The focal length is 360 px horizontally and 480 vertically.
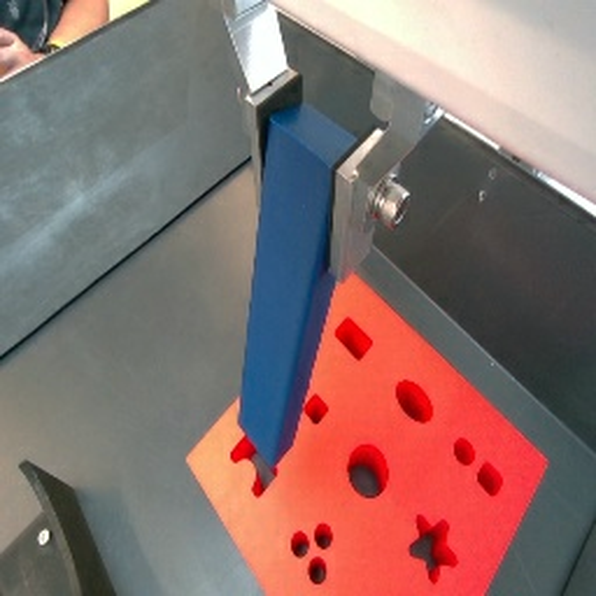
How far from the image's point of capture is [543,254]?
0.342 meters

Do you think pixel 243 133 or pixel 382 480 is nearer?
pixel 382 480

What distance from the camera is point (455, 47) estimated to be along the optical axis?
0.063m

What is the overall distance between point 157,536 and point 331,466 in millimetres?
178

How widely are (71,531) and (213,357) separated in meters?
0.183

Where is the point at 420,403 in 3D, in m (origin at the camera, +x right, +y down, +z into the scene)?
(0.127, 0.079, 0.358)

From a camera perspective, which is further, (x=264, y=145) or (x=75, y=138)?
(x=75, y=138)

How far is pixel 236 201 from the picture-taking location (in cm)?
53.7

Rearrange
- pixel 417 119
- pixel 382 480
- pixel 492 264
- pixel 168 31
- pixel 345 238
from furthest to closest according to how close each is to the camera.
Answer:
pixel 168 31
pixel 492 264
pixel 382 480
pixel 345 238
pixel 417 119

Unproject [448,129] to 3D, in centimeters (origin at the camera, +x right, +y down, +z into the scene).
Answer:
(16.1, -13.0, 37.1)

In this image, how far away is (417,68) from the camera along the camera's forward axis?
6.9 centimetres

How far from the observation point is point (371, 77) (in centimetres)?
41.4

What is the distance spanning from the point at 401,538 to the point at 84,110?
1.709 feet

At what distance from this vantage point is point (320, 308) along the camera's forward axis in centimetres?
15.2

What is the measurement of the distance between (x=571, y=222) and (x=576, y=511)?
204 mm

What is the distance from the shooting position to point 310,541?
296 mm

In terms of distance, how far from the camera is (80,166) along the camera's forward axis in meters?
0.470

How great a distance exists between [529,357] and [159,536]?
0.401m

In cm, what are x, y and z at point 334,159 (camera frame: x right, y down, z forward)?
(1.3, -3.2, 11.3)

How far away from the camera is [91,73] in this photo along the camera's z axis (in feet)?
1.560

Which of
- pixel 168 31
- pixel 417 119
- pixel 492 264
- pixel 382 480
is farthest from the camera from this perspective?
pixel 168 31

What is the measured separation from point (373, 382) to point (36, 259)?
1.391 feet
